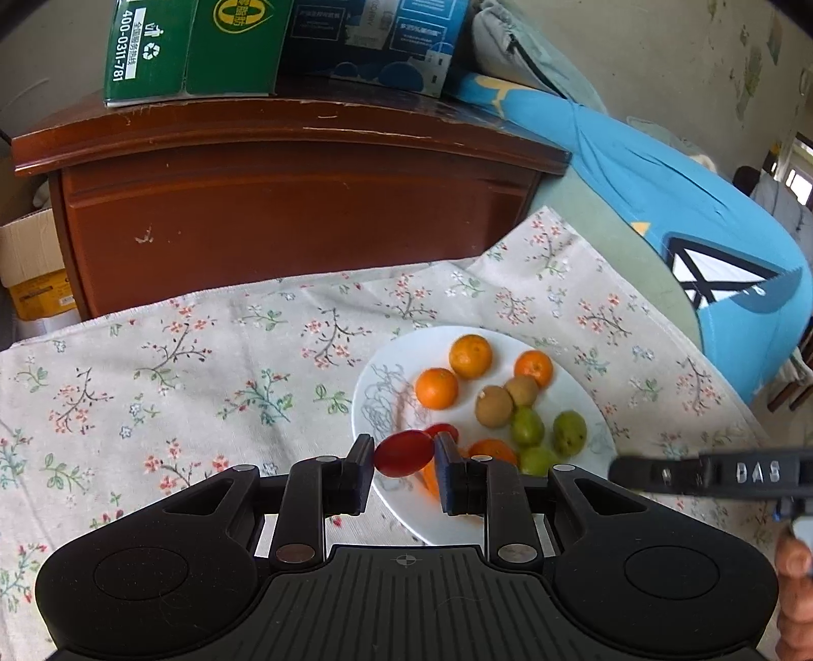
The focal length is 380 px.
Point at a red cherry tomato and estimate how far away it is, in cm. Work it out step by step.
Pixel: (405, 453)
Opposite edges: (396, 433), (411, 474)
Size in the image = √((411 − 396)² + (474 − 433)²) = 44 px
Actual size ≈ 1.8 cm
Distance from the camera = focal length × actual size ÷ size in the image = 380 × 1.8 ÷ 44 = 15.5 cm
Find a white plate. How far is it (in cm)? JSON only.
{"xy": [385, 404], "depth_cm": 24.7}
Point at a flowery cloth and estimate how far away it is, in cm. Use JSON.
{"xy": [122, 409], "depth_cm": 19.7}
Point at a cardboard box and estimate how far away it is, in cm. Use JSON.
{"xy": [399, 44], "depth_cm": 36.8}
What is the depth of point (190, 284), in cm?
26.6
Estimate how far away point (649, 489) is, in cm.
16.1
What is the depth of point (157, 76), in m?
0.14
